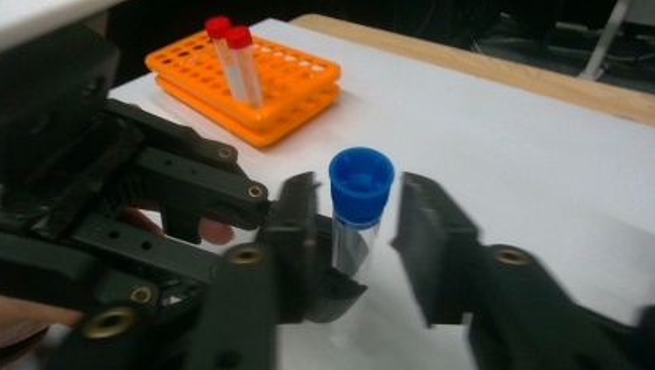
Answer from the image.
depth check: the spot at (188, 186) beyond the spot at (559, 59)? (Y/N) N.
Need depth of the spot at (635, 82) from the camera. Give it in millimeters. It's 1401 mm away.
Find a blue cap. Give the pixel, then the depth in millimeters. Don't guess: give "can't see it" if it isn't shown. (361, 183), 93 mm
